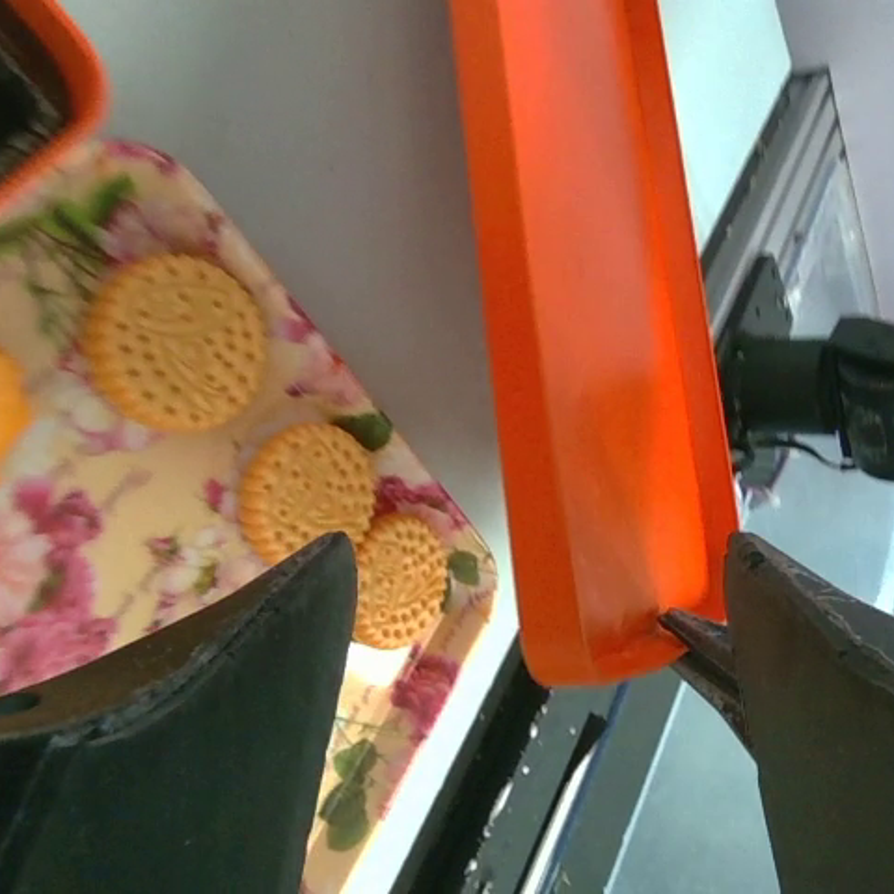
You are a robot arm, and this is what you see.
Operator: Is the round golden cookie at pixel (172, 330) less than 8 cm from where the fingers end?
Robot: no
Operator: What distance is the floral tray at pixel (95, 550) from the robot's fingertips?
Robot: about 13.0 cm
